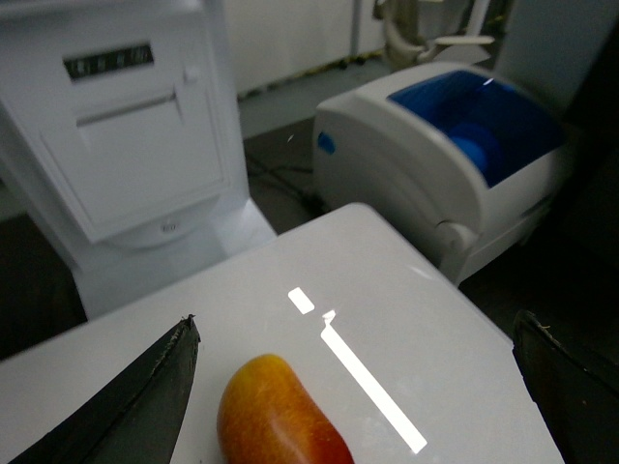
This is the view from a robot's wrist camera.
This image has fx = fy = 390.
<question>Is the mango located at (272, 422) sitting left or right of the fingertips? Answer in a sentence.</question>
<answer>Compared with the jaws, the mango located at (272, 422) is off to the left.</answer>
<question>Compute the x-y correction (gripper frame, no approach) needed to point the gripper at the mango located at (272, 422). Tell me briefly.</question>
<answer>You'd move 1.3 in to the left and 4.6 in down.</answer>
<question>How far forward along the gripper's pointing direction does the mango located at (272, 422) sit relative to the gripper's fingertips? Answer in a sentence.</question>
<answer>Along the gripper's pointing direction, the mango located at (272, 422) lies ahead of the fingertips by 2.1 in.</answer>
